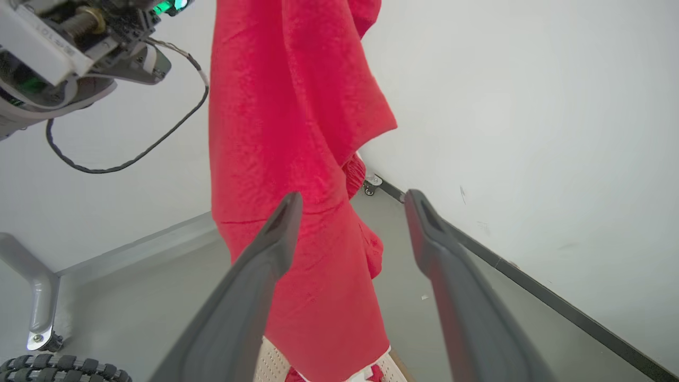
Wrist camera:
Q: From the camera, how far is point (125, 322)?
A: 27 inches.
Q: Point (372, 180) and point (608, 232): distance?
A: Roughly 27 inches in a straight line.
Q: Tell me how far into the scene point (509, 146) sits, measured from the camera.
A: About 24 inches from the camera.
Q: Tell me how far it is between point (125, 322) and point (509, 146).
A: Close to 43 inches.
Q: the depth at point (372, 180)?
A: Its depth is about 42 inches.
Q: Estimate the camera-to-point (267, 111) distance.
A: Looks like 5 inches.
